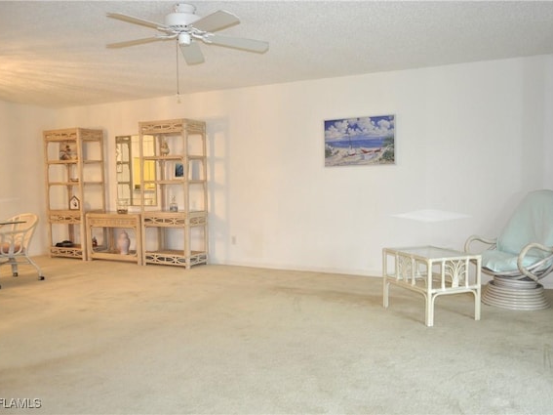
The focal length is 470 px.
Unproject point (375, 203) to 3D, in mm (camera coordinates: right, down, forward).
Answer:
(1187, -47, 5610)

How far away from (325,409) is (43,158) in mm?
7036

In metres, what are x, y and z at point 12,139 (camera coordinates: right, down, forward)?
(-4.12, -1.06, 7.37)

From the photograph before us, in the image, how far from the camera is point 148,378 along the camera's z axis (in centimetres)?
277

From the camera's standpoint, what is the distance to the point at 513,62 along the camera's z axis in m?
4.84

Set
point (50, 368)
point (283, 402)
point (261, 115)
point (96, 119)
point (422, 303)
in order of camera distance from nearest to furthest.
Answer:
point (283, 402), point (50, 368), point (422, 303), point (261, 115), point (96, 119)

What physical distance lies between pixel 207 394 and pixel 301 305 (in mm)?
1916

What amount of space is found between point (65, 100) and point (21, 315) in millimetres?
4052

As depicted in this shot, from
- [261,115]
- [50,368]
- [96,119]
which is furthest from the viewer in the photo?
[96,119]

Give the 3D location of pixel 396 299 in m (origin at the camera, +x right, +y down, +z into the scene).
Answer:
(1.16, 0.89, 4.50)

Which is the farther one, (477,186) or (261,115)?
(261,115)

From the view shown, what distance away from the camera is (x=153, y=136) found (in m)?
6.92

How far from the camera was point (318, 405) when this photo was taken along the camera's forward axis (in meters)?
2.38

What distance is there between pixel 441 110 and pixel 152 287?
376 centimetres

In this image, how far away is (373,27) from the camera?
151 inches

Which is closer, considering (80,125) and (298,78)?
(298,78)

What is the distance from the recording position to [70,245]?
24.0 feet

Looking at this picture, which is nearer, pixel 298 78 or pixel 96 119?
pixel 298 78

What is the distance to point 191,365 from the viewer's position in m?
2.94

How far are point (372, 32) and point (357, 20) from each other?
35cm

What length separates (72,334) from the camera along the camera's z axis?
3.60 m

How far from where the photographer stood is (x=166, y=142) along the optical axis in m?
6.90

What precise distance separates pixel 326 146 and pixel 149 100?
9.57 ft
